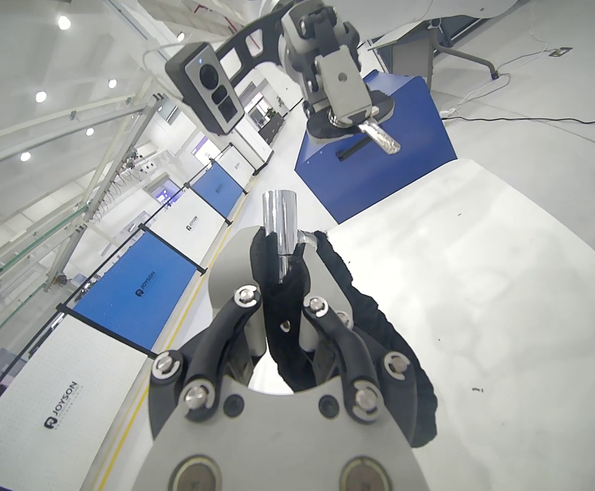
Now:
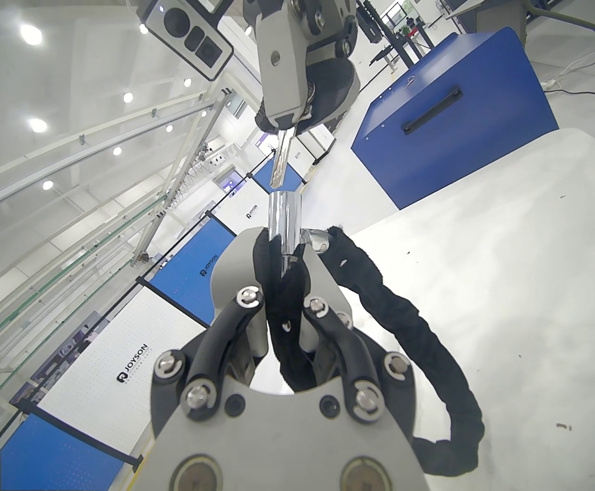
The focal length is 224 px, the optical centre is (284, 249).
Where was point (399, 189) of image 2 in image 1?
[337, 205]
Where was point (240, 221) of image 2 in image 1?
[180, 234]
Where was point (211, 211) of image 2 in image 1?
[145, 224]
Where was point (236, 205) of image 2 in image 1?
[174, 216]
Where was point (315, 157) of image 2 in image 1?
[254, 168]
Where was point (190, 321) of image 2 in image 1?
[128, 349]
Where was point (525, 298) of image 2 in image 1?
[439, 295]
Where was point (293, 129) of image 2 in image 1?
moved
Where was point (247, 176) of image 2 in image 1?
[185, 186]
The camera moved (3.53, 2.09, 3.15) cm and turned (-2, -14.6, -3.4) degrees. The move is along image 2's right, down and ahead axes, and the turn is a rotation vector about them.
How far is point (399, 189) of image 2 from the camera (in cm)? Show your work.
Same point in image 1: (337, 205)
Lens distortion: small
Without the rotation = (337, 205) rotated by (2, 14.6, 3.4) degrees = (407, 197)
Shift in x = 407 - 399 = 8 px, too small to triangulate
Depth ≈ 66.5 cm
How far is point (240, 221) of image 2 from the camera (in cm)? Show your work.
Same point in image 1: (180, 234)
Lens distortion: small
Without the rotation = (180, 234) rotated by (2, 14.6, 3.4) degrees = (244, 223)
Shift in x = 244 - 240 = 4 px, too small to triangulate
Depth ≈ 393.2 cm
